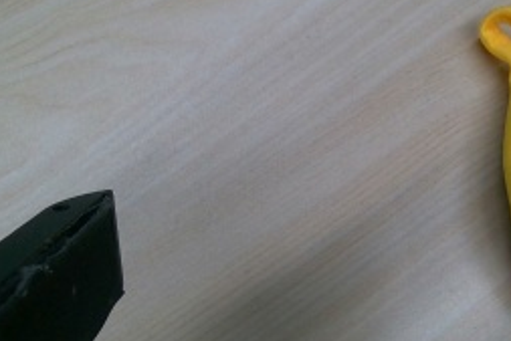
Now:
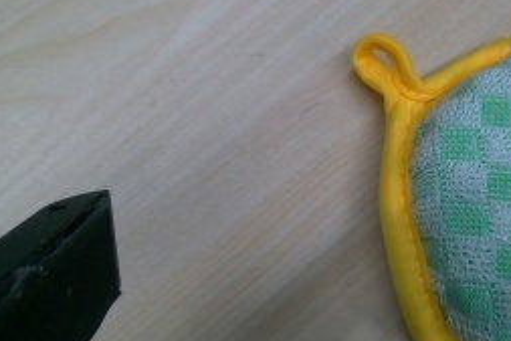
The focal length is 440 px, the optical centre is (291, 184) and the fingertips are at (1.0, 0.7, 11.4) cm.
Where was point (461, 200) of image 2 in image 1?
out of view
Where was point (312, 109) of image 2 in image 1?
[435, 75]
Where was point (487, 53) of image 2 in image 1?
out of view
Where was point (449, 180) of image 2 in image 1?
out of view
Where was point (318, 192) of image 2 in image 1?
[439, 151]
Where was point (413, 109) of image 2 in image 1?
out of view
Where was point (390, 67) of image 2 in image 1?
out of view
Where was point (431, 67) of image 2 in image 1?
out of view
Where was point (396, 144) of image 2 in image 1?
out of view
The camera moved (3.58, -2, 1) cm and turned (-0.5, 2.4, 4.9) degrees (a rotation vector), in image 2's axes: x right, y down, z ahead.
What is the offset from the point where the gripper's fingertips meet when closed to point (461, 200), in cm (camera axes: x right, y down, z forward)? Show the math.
Match in image 1: out of view, so can't triangulate
Estimated depth ≈ 12.2 cm
Right of the camera = (x − centre x) × depth ÷ focal length = (461 − 291) × 12.2 ÷ 440 = 4.7 cm
Down from the camera = (y − centre y) × depth ÷ focal length = (200 − 184) × 12.2 ÷ 440 = 0.4 cm
From the fingertips = (right, down, depth) − fingertips = (4.7, 0.4, 12.2) − (1.0, 0.7, 11.4) = (3.7, -0.3, 0.8) cm
Between the fingers? maybe
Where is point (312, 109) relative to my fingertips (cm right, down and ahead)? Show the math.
Match in image 1: (435, 75)
Lens distortion: small
Corrected for the turn = (435, 75) rotated by (0.5, -2.4, -4.9) degrees = (405, 61)
Parallax in x = 405 − 312 = 93 px
Pixels from centre = 405 − 291 = 114 px
Depth = (focal length × move right − pixels from centre × move ahead) ÷ parallax = (440 × 3.58 − 114 × 1) ÷ 93 = (1575.2 − 114) ÷ 93 = 1461.2 ÷ 93 = 15.7 cm
Right of the camera = (x − centre x) × depth ÷ focal length = (312 − 291) × 15.7 ÷ 440 = 0.7 cm
Down from the camera = (y − centre y) × depth ÷ focal length = (109 − 184) × 15.7 ÷ 440 = -2.7 cm
From the fingertips = (right, down, depth) − fingertips = (0.7, -2.7, 15.7) − (1.0, 0.7, 11.4) = (-0.3, -3.4, 4.3) cm
Between the fingers? no
